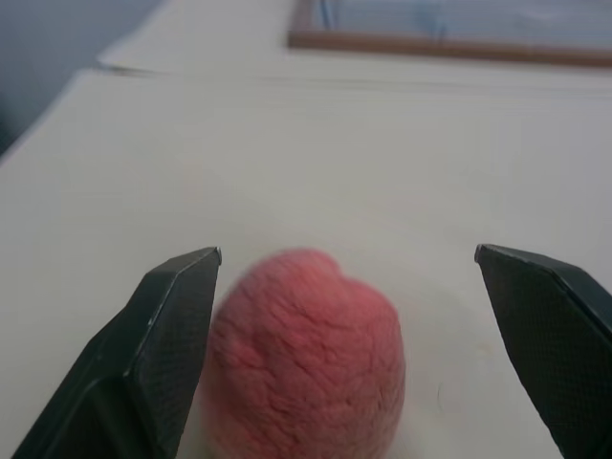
When the surface at x=361, y=406 and the surface at x=100, y=361 are compared by camera distance, the farther is the surface at x=361, y=406.
The image puts the surface at x=599, y=292 at a depth of 2.7 in.
From where the picture was taken, the surface at x=532, y=326 is about 3.1 in away.
From the surface at x=532, y=326 to the surface at x=361, y=406 it is 1.6 in.
In camera coordinates, the surface at x=556, y=411 has a depth of 2.7 in.
The surface at x=395, y=395 appears at a camera distance of 3.5 in.
The depth of the surface at x=502, y=335 is 3.6 in.
